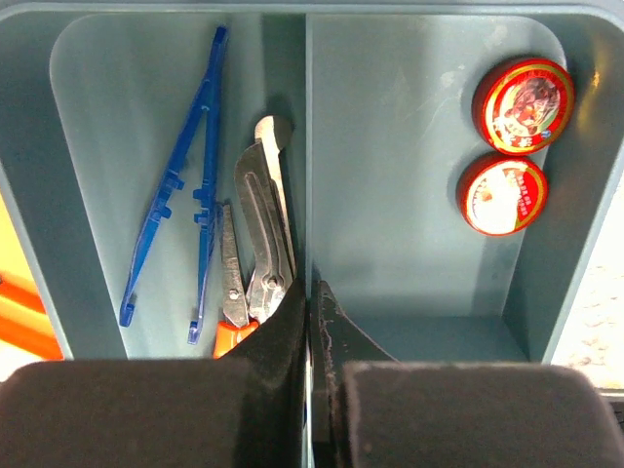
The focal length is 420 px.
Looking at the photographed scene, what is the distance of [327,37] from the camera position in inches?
4.91

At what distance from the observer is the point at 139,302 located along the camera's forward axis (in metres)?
0.154

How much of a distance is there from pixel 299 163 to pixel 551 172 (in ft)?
0.262

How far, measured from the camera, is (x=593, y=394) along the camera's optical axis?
32 mm

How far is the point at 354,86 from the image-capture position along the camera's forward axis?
0.425 feet

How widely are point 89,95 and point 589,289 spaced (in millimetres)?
369

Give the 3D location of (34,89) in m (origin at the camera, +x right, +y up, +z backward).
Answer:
(-0.072, 0.037, -0.108)

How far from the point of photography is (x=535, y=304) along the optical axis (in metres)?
0.142

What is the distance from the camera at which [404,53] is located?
126mm

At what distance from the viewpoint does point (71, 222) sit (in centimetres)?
12.6

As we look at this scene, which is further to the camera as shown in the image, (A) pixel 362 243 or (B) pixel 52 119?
(A) pixel 362 243

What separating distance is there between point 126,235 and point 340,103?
8.3 centimetres

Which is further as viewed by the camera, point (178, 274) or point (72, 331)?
point (178, 274)

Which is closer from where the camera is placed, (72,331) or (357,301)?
(72,331)

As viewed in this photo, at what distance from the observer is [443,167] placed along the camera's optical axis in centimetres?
13.9

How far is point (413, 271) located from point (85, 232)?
11.2cm

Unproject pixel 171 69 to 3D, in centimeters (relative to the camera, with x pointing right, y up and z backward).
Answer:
(-4.2, 4.9, -12.5)

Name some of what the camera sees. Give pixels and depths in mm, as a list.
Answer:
- tray (403,146): 136 mm
